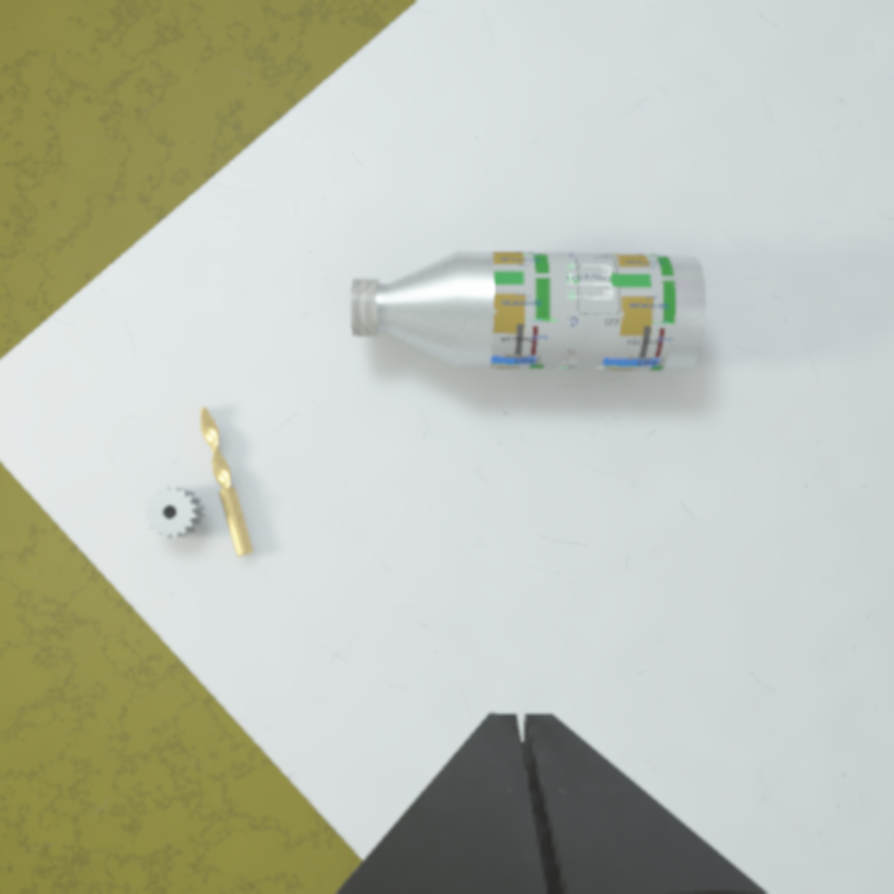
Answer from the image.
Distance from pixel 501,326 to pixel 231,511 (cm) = 17.3
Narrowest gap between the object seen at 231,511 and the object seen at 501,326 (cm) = 8.9
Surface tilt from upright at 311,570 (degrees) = 90
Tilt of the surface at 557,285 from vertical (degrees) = 79
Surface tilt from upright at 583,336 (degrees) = 53
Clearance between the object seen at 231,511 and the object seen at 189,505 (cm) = 1.0
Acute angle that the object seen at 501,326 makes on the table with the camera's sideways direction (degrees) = 1
